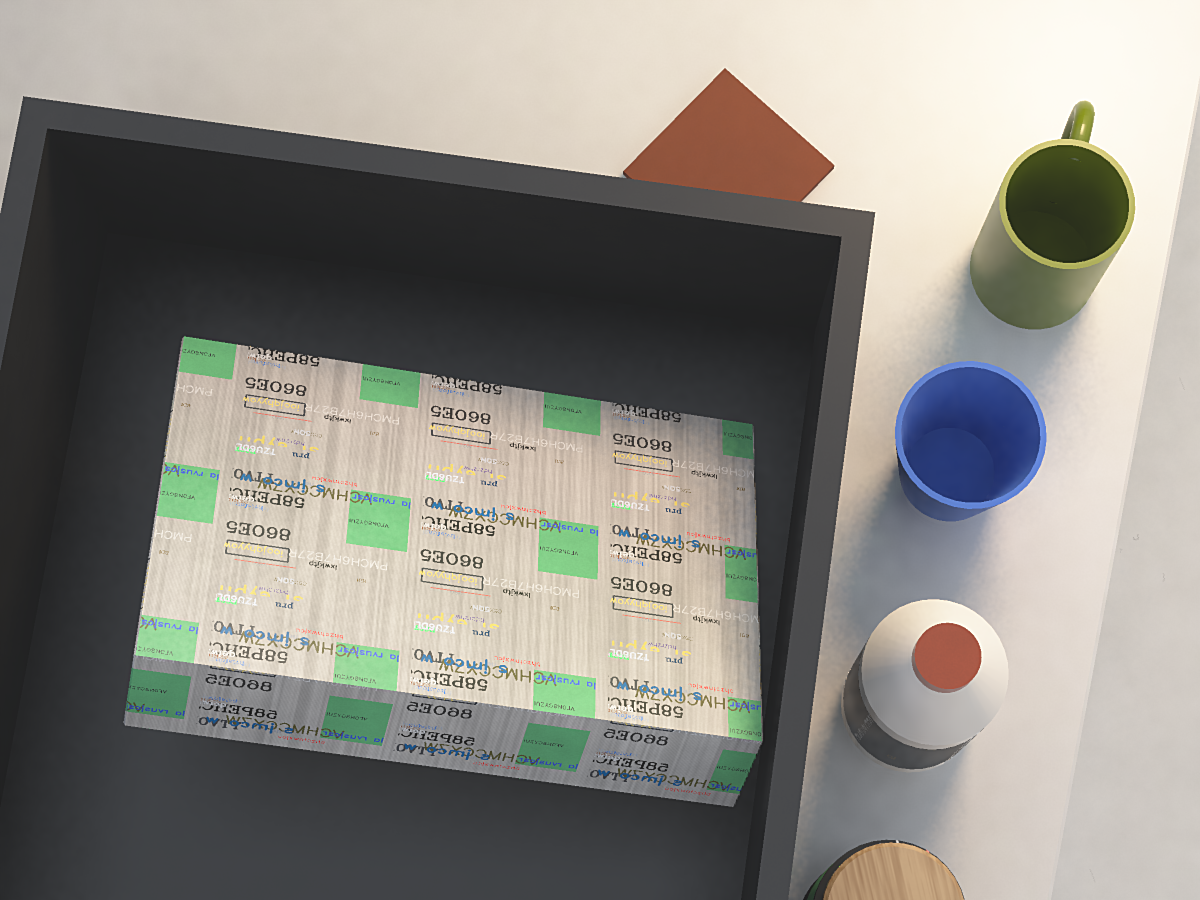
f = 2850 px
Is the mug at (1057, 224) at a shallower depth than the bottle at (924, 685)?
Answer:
no
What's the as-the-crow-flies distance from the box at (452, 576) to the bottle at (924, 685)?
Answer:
0.22 m
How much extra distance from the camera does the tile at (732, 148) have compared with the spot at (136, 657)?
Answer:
0.24 m
